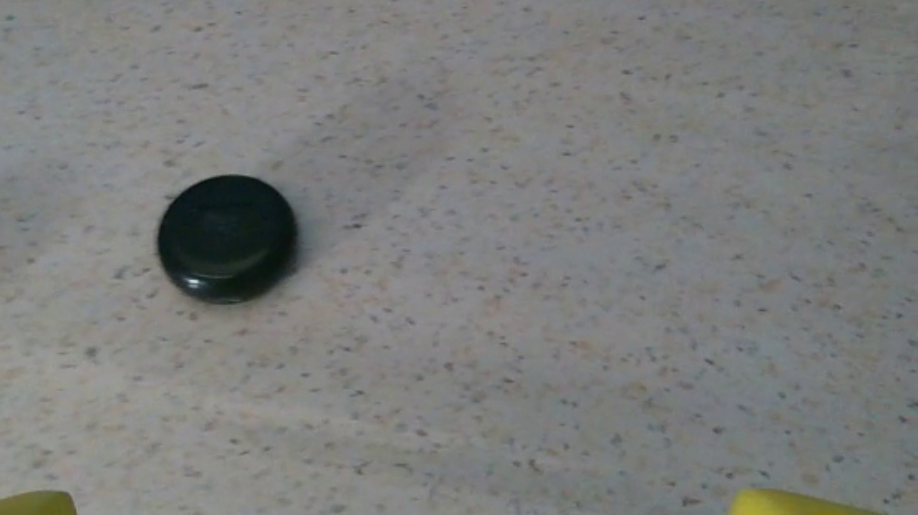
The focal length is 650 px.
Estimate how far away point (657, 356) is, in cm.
21.7
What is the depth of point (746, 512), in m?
0.09
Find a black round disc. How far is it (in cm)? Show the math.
Location: (227, 234)
Edge pixels: (158, 239), (295, 239)
Size in the image = 295 - 158 = 137 px
Real size ≈ 4.7 cm
Depth = focal length × real size / size in the image = 650 × 4.7 / 137 = 22.3 cm
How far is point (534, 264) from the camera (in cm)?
23.6
